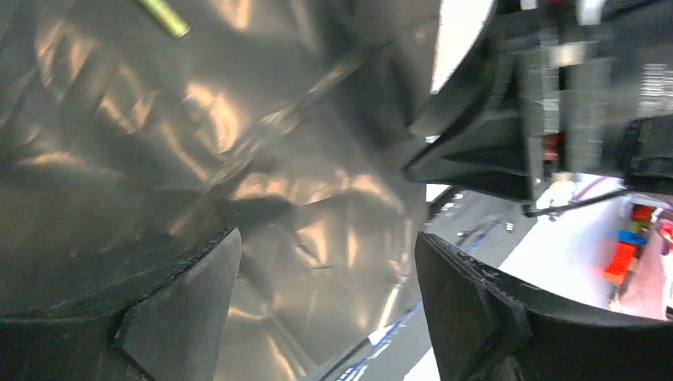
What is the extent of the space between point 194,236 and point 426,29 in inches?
8.00

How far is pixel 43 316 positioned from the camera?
60 mm

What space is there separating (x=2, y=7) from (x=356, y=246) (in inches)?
8.11

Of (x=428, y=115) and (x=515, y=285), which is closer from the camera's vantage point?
(x=515, y=285)

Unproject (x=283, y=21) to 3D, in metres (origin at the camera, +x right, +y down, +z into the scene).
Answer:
(-0.027, -0.086, 0.187)

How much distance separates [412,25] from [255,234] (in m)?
0.172

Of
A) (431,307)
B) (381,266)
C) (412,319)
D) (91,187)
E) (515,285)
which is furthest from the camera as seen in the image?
(412,319)

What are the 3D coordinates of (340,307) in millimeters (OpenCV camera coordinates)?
(3, 81, 252)

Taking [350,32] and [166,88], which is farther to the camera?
[350,32]

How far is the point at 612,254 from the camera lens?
2.168ft

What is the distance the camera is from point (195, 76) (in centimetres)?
16.6

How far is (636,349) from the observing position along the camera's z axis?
0.045 m

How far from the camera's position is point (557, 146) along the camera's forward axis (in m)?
0.184

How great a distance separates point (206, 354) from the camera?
0.355 feet

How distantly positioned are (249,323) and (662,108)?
22.5 centimetres

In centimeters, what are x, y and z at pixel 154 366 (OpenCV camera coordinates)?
(-3.9, 3.8, 7.6)

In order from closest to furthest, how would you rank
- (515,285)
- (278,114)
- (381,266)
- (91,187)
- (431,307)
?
(515,285) → (431,307) → (91,187) → (278,114) → (381,266)

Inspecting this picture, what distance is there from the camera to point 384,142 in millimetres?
249

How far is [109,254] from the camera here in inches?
6.15

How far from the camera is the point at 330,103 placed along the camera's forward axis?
215 mm

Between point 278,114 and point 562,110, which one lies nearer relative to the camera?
point 562,110

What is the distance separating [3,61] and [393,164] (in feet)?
0.678

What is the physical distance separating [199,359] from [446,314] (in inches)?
2.88
